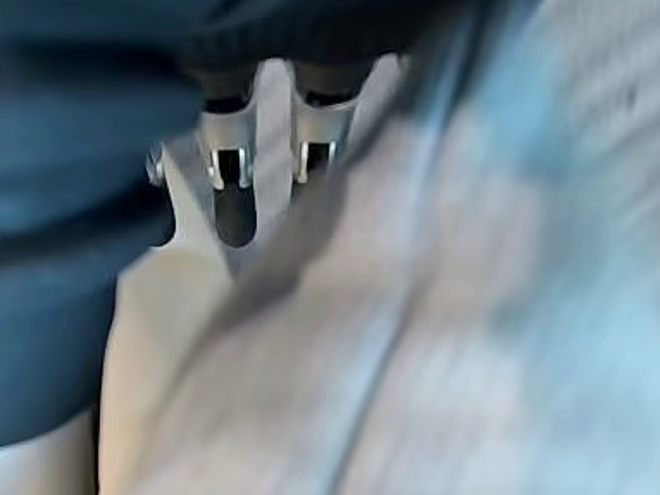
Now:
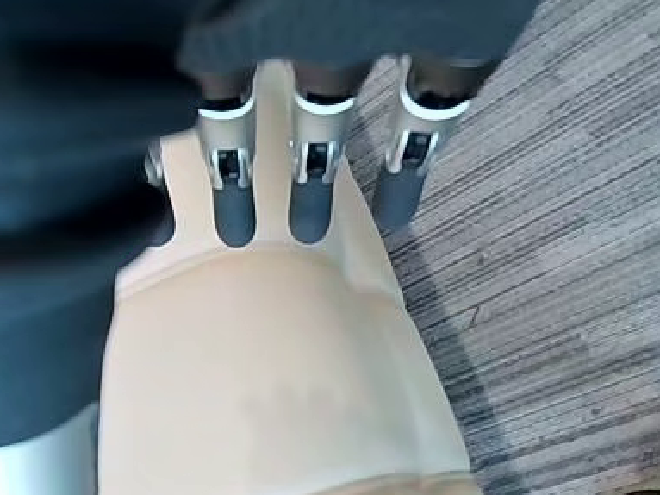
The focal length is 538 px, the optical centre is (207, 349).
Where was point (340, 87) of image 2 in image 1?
on the gripper
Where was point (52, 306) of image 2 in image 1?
on the gripper
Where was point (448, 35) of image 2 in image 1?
on the gripper
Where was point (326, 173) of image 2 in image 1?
on the gripper
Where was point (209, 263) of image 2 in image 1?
out of view
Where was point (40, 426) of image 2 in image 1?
on the gripper
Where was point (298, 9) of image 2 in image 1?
on the gripper
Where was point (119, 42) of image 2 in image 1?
on the gripper
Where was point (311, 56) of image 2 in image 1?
on the gripper
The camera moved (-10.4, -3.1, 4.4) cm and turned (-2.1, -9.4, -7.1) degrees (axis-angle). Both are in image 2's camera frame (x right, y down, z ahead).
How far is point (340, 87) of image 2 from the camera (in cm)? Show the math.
In image 1: it moves with the camera, so can't triangulate
Depth ~ 12.2 cm
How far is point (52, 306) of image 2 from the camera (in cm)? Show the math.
In image 1: it moves with the camera, so can't triangulate
Depth ~ 5.5 cm
